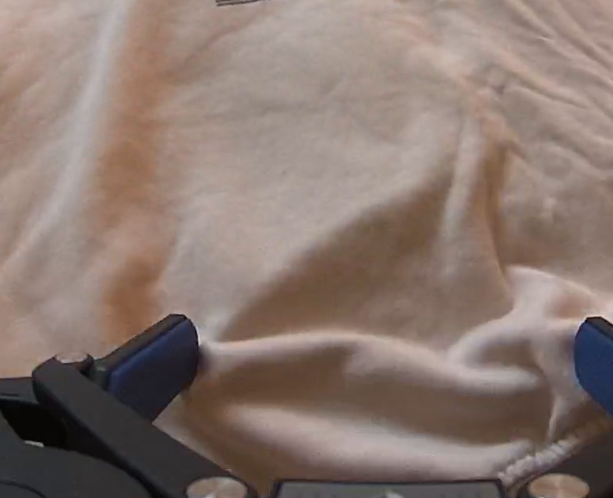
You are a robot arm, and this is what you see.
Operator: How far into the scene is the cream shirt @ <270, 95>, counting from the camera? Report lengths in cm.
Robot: roughly 20.8 centimetres
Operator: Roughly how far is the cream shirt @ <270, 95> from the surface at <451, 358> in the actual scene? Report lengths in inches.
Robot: roughly 4.5 inches
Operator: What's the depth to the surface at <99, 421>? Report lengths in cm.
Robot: roughly 8.0 centimetres
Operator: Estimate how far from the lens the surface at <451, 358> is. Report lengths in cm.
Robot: roughly 16.3 centimetres
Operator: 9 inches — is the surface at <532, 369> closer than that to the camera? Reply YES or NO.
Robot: YES
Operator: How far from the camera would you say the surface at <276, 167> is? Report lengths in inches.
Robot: roughly 7.6 inches
